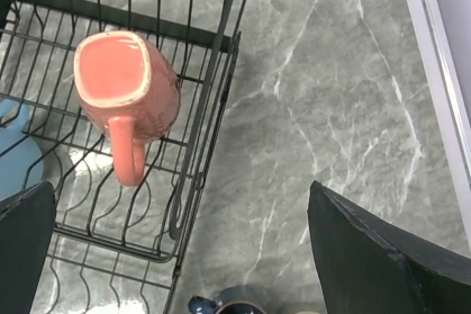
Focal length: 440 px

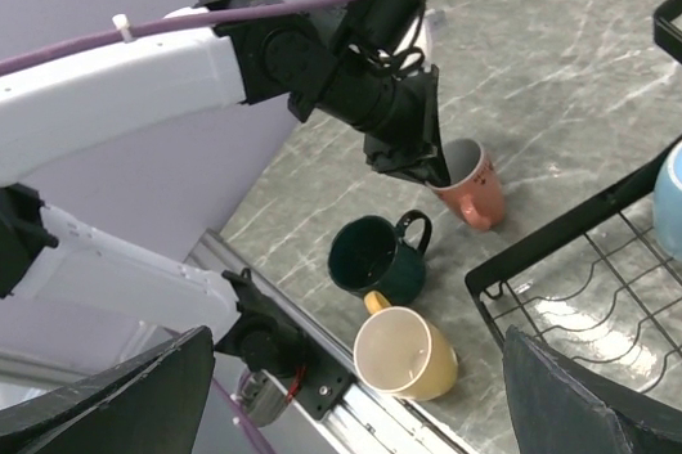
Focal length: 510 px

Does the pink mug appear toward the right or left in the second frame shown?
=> right
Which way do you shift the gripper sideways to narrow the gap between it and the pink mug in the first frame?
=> left
